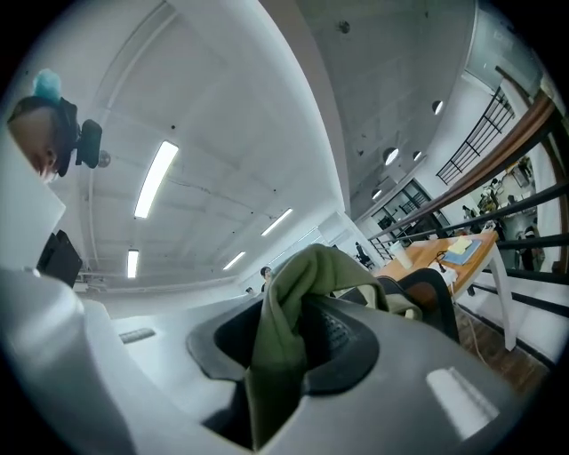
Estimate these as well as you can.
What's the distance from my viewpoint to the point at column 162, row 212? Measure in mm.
Roughly 2411 millimeters
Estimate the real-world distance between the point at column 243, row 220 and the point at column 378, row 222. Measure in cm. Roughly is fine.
Roughly 618 centimeters
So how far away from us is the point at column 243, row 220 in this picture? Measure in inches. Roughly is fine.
Roughly 174 inches
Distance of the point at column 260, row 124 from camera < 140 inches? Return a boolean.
True
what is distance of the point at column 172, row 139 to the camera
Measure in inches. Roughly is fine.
Roughly 60 inches
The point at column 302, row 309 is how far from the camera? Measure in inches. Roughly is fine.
Roughly 4 inches
